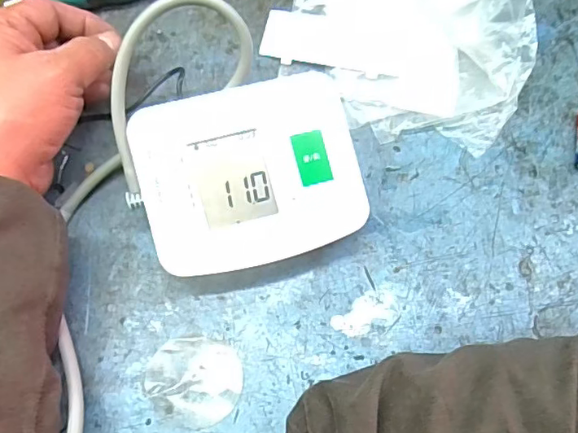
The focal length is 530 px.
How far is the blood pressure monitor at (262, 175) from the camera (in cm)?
33.4
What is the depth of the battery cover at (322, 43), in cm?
40.1
